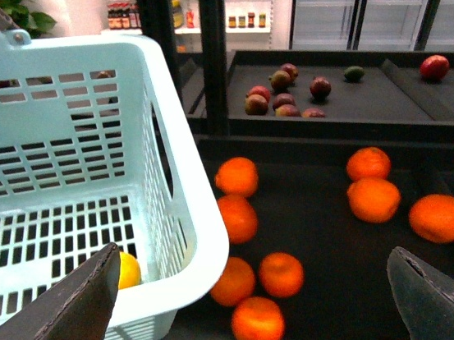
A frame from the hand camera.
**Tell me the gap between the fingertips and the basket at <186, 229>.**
approximately 10.6 centimeters

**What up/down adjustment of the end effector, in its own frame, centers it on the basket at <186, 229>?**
down: 5.5 centimeters

